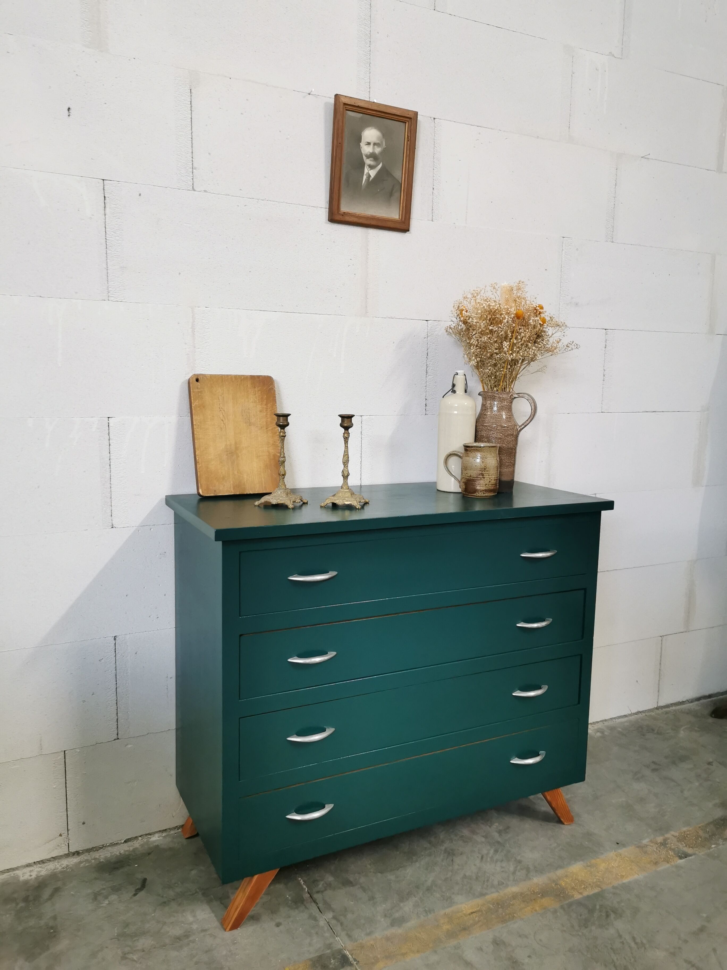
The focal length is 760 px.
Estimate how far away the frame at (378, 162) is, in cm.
183.5
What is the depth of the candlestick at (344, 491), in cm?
164.8
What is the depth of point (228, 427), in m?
1.740
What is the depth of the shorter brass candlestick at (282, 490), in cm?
163.4
